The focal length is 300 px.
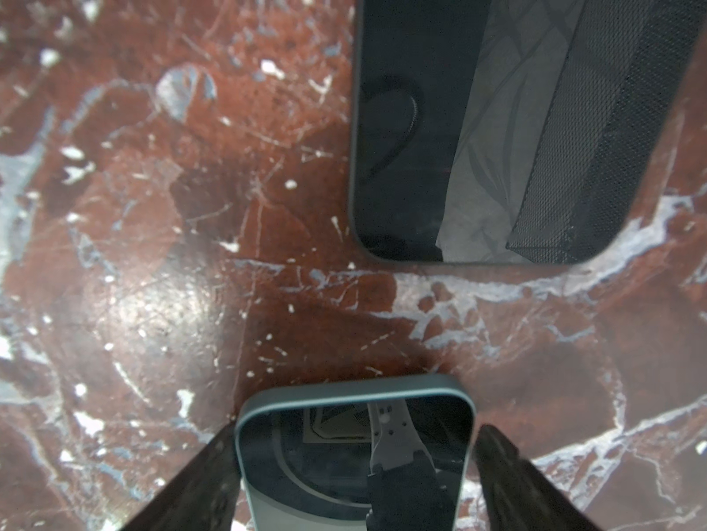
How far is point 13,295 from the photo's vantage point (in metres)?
0.07

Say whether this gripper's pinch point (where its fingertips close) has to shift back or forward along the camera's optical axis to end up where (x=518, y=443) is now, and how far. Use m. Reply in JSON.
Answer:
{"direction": "forward", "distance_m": 0.020}

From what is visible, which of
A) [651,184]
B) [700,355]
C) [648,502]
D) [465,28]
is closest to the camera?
[465,28]

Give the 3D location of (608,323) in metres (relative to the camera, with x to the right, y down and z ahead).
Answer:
(0.084, 0.018, 0.097)

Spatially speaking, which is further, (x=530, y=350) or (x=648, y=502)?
(x=648, y=502)

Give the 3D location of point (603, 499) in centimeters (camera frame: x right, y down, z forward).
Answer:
(11.4, 10.0, 13.4)

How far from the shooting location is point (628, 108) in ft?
0.22

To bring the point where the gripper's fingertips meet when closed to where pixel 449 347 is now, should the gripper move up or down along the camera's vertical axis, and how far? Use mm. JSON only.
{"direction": "up", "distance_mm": 27}

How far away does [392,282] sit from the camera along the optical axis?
8.3 centimetres

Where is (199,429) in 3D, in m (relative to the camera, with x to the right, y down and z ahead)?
(-0.048, 0.048, 0.094)

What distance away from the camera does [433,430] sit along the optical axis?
0.303 feet

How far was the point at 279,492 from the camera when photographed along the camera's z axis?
92 millimetres

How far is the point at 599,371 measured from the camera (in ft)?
0.34

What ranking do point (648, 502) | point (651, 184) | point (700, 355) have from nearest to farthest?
point (651, 184)
point (700, 355)
point (648, 502)

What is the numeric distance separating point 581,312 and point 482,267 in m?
0.04

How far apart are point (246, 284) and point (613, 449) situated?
15.7 cm

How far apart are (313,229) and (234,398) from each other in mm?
55

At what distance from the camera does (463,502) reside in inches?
4.83

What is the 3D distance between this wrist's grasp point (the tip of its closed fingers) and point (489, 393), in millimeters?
49

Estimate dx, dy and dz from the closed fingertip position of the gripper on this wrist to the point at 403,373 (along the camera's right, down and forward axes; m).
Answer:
(0.016, -0.019, 0.001)

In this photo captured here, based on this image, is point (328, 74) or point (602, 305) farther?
point (602, 305)

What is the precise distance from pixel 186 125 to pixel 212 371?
6.1cm

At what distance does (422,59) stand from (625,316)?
3.92 inches

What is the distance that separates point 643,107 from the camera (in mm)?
68

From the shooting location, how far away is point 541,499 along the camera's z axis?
0.206 ft

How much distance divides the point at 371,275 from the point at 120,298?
0.06m
